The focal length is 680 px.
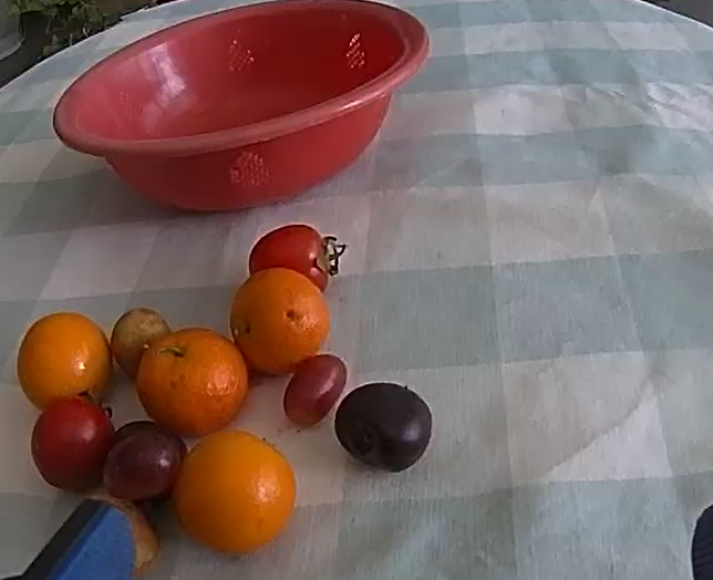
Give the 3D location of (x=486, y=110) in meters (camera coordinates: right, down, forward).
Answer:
(0.072, -0.102, 0.370)

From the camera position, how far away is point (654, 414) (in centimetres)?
20.9

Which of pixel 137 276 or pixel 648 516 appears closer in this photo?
pixel 648 516

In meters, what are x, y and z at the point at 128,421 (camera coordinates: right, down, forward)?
(-0.086, 0.049, 0.243)

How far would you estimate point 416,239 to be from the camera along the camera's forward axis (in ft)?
0.966

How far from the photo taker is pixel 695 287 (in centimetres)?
24.9

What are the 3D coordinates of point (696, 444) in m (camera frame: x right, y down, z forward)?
(0.110, 0.050, 0.198)

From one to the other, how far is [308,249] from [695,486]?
165 millimetres

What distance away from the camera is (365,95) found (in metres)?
0.274

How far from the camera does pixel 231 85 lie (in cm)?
41.0

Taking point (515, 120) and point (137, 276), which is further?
point (515, 120)

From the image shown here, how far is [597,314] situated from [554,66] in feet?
0.723

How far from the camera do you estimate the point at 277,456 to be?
0.641 feet

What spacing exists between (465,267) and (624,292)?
2.60 inches

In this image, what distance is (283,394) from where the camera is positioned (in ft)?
0.754

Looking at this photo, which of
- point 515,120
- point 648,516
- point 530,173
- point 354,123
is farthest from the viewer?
point 515,120

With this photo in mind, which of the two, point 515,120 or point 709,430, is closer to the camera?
point 709,430

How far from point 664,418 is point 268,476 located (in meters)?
0.130

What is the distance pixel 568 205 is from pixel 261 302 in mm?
149

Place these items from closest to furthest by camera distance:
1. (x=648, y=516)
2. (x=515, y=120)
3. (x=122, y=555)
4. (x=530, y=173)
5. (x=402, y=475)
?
1. (x=122, y=555)
2. (x=648, y=516)
3. (x=402, y=475)
4. (x=530, y=173)
5. (x=515, y=120)

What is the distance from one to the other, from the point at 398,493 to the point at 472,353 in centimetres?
6.2

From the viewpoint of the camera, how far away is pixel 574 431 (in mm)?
210

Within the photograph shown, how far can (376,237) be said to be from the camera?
30.0cm
